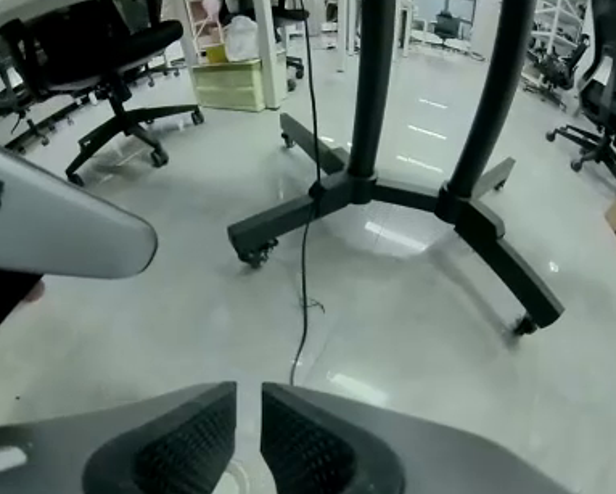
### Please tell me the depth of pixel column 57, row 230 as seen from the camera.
4.6 cm

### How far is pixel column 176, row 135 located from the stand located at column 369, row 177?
89.4 cm

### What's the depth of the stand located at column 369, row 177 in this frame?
45.8 cm

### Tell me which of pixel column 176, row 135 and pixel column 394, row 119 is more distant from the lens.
pixel column 394, row 119

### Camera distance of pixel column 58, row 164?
83.4 cm

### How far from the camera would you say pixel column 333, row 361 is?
35.5 cm

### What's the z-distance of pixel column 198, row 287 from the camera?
42.3 cm

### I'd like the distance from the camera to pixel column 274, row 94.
102.8 cm

